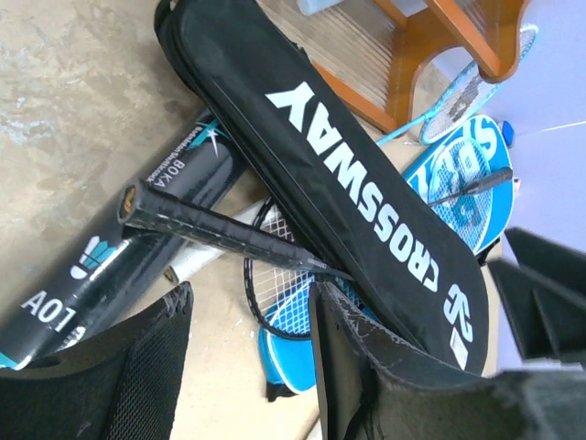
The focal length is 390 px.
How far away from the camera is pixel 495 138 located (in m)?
0.798

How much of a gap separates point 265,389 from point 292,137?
259mm

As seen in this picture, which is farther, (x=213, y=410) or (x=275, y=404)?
(x=275, y=404)

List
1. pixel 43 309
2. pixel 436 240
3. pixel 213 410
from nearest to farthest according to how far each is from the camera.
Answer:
pixel 43 309 < pixel 213 410 < pixel 436 240

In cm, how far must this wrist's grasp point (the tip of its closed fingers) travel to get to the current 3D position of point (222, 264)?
24.1

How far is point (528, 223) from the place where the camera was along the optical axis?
0.857 m

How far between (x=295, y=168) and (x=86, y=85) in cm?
18.1

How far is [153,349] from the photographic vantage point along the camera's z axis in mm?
89

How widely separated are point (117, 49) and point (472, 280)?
0.593 metres

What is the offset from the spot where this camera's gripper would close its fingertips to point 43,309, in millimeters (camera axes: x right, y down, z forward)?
(-137, 27, 81)

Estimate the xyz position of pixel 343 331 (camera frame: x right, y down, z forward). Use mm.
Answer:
(12, 27, 97)

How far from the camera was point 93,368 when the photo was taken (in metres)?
0.067

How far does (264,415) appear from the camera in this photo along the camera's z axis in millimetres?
405

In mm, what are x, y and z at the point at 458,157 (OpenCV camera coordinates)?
(291, -110, 701)

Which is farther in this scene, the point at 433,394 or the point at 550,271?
the point at 550,271

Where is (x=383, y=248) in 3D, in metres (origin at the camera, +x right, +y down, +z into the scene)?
(0.103, 0.033, 0.453)

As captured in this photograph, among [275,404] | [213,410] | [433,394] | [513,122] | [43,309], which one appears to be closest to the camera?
[433,394]

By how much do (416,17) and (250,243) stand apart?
469mm

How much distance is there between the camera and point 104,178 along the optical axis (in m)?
0.312

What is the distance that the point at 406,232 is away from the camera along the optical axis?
0.501 meters

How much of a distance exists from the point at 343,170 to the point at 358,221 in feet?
0.176

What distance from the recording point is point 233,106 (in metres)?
0.299

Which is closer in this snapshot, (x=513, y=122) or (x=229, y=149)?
(x=229, y=149)

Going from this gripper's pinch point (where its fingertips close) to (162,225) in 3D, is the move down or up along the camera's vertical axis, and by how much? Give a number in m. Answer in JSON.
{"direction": "up", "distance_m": 0.023}

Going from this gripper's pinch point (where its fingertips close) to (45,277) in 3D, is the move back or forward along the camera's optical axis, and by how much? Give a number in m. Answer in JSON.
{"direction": "forward", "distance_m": 0.093}

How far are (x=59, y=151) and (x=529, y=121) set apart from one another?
90.8 cm

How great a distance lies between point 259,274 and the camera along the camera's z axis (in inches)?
16.06
